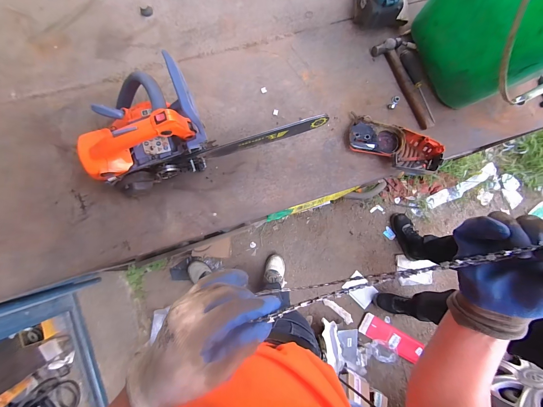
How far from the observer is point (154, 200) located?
55.6 cm

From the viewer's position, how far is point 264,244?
4.573 feet

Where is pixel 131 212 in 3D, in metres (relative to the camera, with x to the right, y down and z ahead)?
(-0.313, 0.021, 0.553)

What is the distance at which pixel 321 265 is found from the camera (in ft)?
4.64

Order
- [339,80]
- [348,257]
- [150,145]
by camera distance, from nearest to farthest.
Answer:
[150,145] → [339,80] → [348,257]

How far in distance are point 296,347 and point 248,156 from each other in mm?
400

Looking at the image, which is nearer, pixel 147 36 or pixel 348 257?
pixel 147 36

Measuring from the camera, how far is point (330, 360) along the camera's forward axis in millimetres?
1239

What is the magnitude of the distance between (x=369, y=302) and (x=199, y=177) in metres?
1.26

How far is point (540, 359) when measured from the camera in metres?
0.66

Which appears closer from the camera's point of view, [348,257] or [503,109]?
[503,109]

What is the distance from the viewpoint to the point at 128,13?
0.60 m

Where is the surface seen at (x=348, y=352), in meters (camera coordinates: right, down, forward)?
(0.402, 0.780, 1.288)

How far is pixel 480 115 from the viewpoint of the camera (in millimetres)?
640

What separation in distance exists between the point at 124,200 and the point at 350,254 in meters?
1.22

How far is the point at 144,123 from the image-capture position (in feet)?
1.30

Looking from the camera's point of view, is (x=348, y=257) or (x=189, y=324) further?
(x=348, y=257)

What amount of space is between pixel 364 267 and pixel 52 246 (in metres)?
1.38

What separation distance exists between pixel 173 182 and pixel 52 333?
119.8cm

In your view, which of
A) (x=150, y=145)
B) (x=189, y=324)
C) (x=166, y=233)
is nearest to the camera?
(x=189, y=324)

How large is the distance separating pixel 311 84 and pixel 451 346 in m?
0.58

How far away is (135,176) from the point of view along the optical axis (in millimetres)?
498

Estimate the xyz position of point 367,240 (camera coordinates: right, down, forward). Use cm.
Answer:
(56.7, 22.0, 145.3)
